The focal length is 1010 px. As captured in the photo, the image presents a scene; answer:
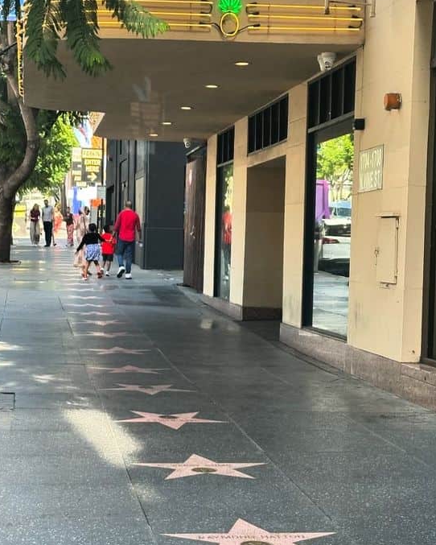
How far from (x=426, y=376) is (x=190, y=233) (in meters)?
15.0

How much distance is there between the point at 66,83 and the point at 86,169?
4531cm

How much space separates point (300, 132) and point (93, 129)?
26.5 ft

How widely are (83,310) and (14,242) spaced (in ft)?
130

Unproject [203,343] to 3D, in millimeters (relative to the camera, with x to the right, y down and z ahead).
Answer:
(-208, 988, 14016)

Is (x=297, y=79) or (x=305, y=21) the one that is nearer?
(x=305, y=21)

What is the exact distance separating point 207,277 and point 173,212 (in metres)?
10.8

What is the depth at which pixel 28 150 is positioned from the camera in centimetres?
2904

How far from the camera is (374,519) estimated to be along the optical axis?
5629mm

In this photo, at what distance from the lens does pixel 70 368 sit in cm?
1111

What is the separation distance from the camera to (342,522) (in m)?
5.55

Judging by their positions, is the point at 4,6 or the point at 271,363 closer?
the point at 4,6

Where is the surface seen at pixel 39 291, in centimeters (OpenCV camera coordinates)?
(-379, 39, 2137)

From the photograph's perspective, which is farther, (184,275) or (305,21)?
(184,275)

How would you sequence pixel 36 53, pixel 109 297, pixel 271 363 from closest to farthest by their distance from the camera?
pixel 36 53, pixel 271 363, pixel 109 297

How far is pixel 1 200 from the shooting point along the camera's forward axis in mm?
30997

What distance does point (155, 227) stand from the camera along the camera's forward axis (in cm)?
3164

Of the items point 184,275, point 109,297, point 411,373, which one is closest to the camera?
point 411,373

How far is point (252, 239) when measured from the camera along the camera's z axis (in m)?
17.7

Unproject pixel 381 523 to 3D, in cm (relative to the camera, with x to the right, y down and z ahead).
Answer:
(91, 139, 555)

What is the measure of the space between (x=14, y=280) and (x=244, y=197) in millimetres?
8621

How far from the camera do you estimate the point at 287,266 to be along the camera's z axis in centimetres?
1463

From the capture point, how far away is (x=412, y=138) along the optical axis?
9923mm
